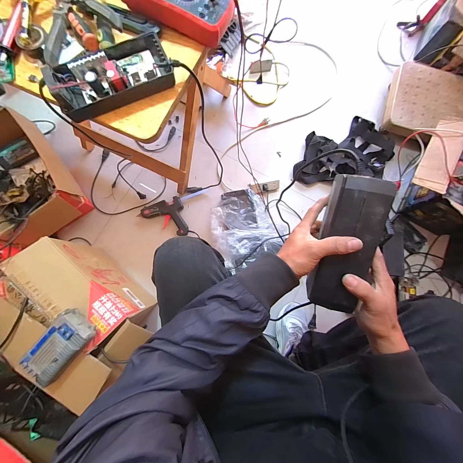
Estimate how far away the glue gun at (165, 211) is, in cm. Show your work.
Edges: (140, 216), (182, 202)
True size ≈ 17.5 cm
Apparent size = √((182 − 140)² + (216 − 202)²) = 44 px
Focal length ≈ 220 px
Distance from the camera = focal length × true size ÷ apparent size = 220 × 17.5 ÷ 44 = 87.5 cm
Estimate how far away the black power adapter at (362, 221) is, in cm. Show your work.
Edges: (370, 177), (332, 310)
True size ≈ 21.0 cm
Apparent size = √((370 − 332)² + (310 − 177)²) = 138 px
Distance from the camera = focal length × true size ÷ apparent size = 220 × 21.0 ÷ 138 = 33.5 cm
